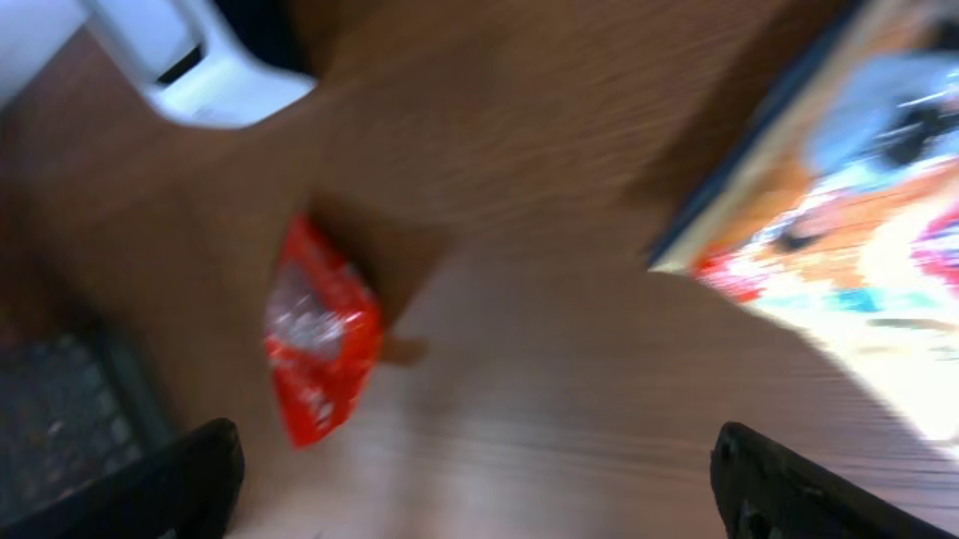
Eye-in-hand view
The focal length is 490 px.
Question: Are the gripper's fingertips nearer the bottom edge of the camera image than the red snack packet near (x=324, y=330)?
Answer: yes

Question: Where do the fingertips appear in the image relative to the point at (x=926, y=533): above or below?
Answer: above

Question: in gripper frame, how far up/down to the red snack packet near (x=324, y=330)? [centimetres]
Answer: 10.7 down

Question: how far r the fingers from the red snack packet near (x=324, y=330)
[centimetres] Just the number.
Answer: 26.1

